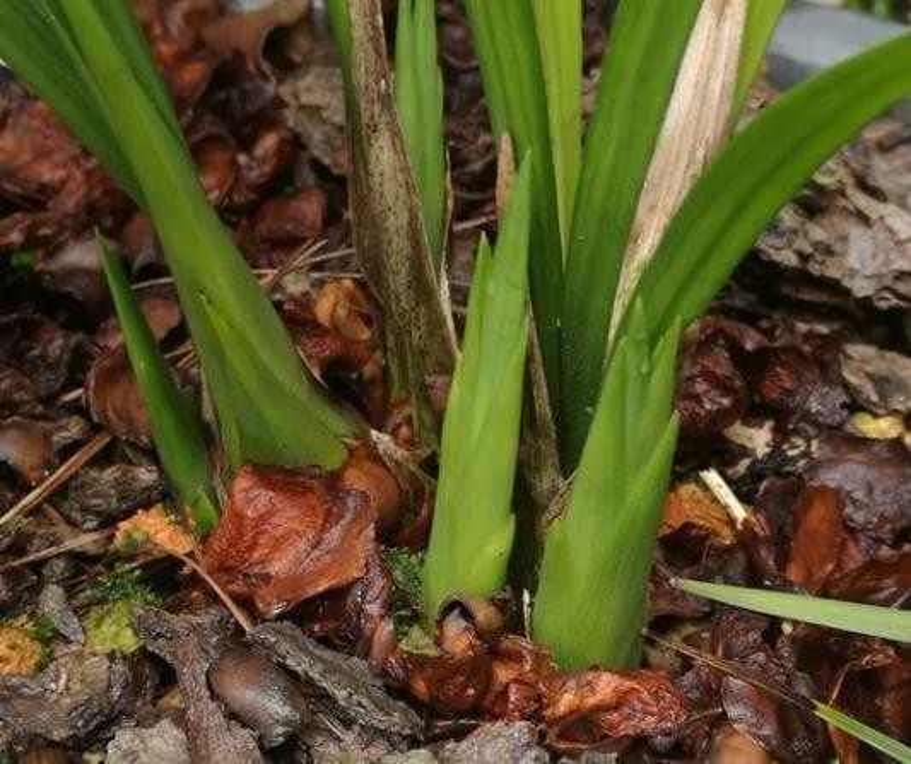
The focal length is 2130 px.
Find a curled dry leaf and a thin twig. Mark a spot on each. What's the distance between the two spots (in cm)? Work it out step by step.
Curled dry leaf: pixel (289, 537), depth ≈ 47.6 cm
Thin twig: pixel (214, 588), depth ≈ 48.0 cm
Gap across the image ≈ 2.1 cm
Depth gap = 48.0 - 47.6 = 0.4 cm
Total distance = √(gap across the image² + depth gap²) = √(2.1² + 0.4²) = 2.1 cm
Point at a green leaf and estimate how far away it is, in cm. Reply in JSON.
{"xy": [482, 419], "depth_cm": 42.8}
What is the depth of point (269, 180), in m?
0.597
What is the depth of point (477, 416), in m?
0.430
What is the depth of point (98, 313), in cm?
55.8
